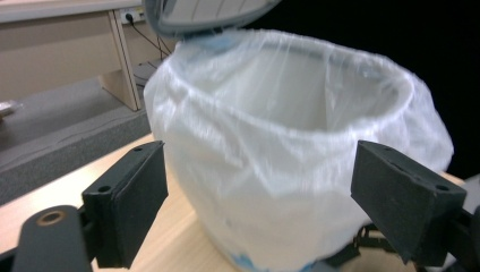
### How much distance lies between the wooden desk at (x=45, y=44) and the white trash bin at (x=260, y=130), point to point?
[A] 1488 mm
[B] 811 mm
[A] 1488 mm

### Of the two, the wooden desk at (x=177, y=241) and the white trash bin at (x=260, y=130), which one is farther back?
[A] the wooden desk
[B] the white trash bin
[A] the wooden desk

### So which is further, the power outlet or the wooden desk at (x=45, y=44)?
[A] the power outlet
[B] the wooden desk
[A] the power outlet

